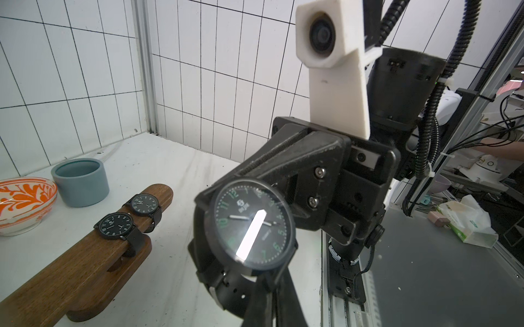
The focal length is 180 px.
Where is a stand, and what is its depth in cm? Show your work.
Position in the image: (85, 260)
Endpoints: (56, 258), (99, 312)
Apparent size = sqrt((99 - 56)^2 + (312 - 258)^2) = 69 px
True size ≈ 9.1 cm
Distance from the camera = focal length * true size / apparent size = 180 * 9.1 / 69 = 23.7 cm
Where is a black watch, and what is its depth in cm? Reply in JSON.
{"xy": [251, 223], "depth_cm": 7.9}
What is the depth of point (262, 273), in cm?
7.3
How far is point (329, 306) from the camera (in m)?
0.329
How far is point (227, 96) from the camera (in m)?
0.663
